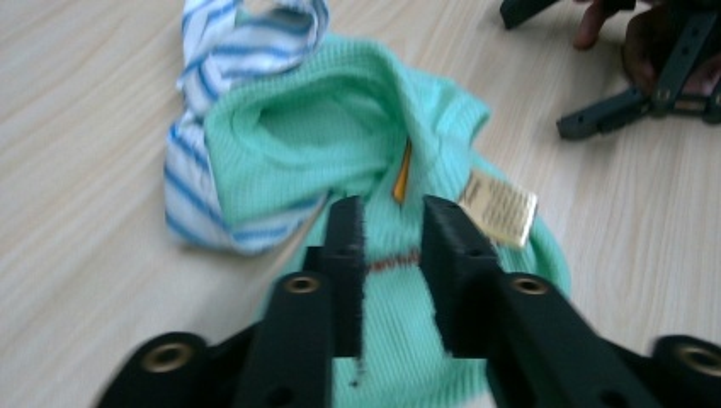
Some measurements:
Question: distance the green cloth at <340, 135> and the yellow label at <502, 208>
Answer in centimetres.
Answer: 7.9

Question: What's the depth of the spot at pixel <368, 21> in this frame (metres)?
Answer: 0.239

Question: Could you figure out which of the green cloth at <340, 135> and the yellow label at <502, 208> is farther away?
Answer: green cloth

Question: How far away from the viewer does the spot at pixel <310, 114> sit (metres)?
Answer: 0.173

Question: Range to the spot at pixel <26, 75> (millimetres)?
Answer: 180

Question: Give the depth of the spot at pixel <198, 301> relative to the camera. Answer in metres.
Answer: 0.149

